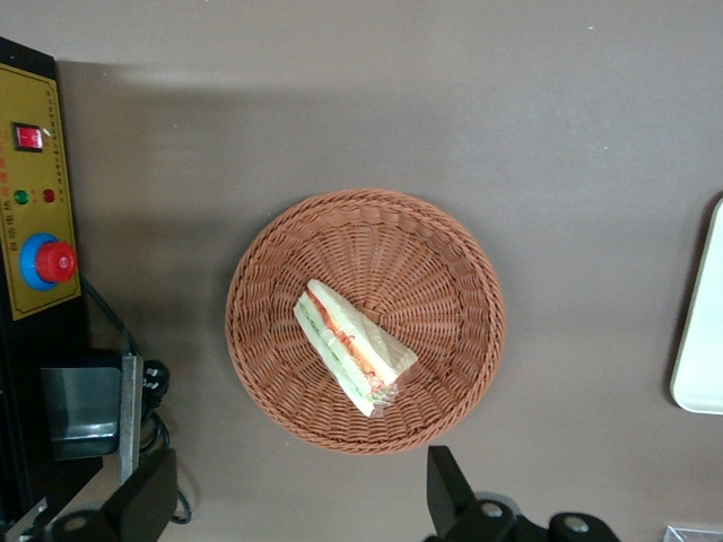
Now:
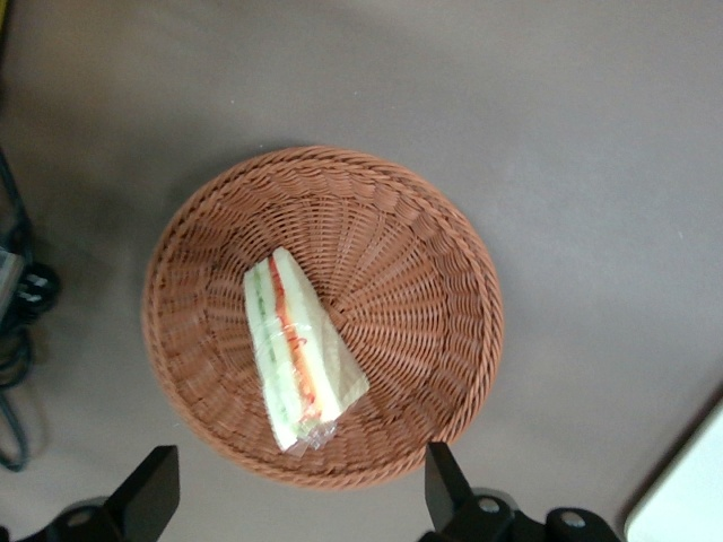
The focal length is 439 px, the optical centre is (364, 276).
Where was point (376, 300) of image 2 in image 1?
[395, 290]
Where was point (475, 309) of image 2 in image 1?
[468, 267]
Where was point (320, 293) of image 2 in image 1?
[352, 301]
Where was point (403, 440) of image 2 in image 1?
[459, 386]
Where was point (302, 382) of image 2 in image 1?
[361, 364]
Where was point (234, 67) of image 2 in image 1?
[229, 167]
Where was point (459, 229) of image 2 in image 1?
[430, 215]
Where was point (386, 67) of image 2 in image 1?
[334, 121]
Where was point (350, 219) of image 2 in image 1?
[353, 239]
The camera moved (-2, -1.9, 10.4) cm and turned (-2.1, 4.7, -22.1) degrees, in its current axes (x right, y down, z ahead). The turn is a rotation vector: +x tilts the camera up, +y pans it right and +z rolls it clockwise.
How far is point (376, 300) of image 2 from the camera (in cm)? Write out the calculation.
Match in image 1: (395, 290)
Lens distortion: small
Without the rotation = (395, 290) rotated by (2.1, -4.7, 22.1) degrees = (355, 278)
Disparity in y = 278 - 300 = -22 px
Pixels from centre = 278 - 276 = 2 px
Depth = (focal length · move down - pixels from centre · move ahead) / disparity = (439 · (-1.9) - 2 · 10.4) / (-22) = (-834.1 - 20.8) / (-22) = -854.9 / (-22) = 38.9 cm
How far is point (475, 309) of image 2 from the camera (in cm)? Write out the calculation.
Match in image 1: (468, 267)
Lens distortion: small
Without the rotation = (468, 267) rotated by (2.1, -4.7, 22.1) degrees = (430, 284)
Disparity in x = 430 - 475 = -45 px
Pixels from centre = 430 - 364 = 66 px
Depth = (focal length · move right - pixels from centre · move ahead) / disparity = (439 · (-2) - 66 · 10.4) / (-45) = (-878 - 686.4) / (-45) = -1564.4 / (-45) = 34.8 cm
